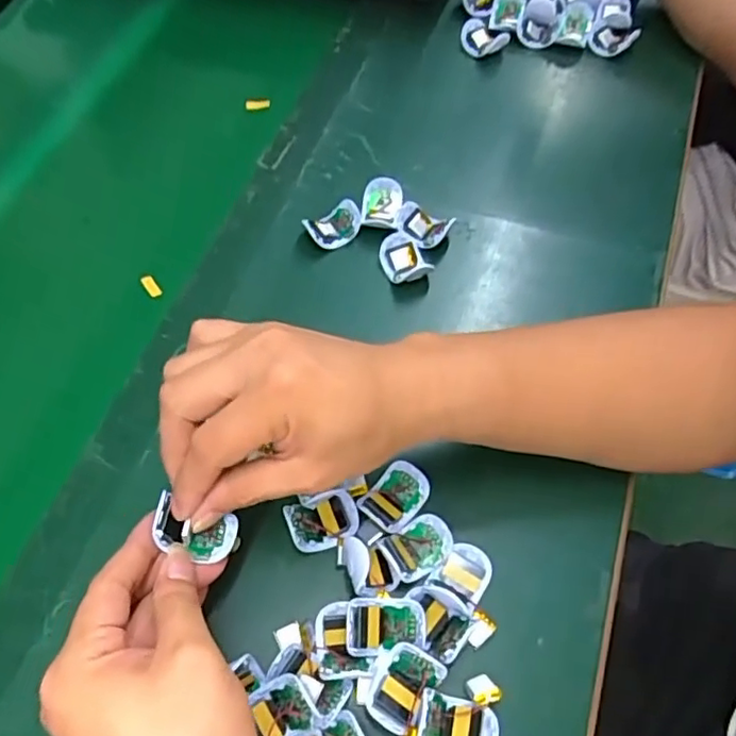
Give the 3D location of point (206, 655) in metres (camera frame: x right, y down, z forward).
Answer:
(-0.067, 0.119, 0.250)

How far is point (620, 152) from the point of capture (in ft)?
1.939

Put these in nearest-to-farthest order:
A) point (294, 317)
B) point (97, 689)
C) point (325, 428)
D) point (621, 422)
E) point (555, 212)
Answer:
point (97, 689)
point (325, 428)
point (621, 422)
point (294, 317)
point (555, 212)

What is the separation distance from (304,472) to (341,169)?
337 mm

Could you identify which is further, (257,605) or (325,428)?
(257,605)

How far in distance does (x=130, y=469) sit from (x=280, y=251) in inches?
8.09

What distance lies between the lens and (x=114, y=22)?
82.0 cm

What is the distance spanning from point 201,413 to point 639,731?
42.2 cm

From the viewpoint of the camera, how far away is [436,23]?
0.692m

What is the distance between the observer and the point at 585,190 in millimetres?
565

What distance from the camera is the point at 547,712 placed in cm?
35.9

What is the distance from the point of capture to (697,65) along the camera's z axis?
64.8 cm

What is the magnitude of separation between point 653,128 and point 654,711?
0.490 m

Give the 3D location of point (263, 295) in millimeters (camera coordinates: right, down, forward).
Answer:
(-80, -51, 479)

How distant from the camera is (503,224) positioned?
1.737 feet

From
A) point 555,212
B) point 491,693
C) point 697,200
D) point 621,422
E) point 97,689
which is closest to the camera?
point 97,689

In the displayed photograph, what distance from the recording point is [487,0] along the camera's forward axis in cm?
69.2

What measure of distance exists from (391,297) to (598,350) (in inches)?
6.57

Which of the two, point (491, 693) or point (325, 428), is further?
point (491, 693)

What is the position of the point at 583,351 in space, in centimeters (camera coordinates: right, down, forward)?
(11.8, -0.6, 37.5)

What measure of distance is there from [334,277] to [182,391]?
0.745 feet

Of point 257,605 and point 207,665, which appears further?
point 257,605

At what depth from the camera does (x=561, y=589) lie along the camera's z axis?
0.386 m
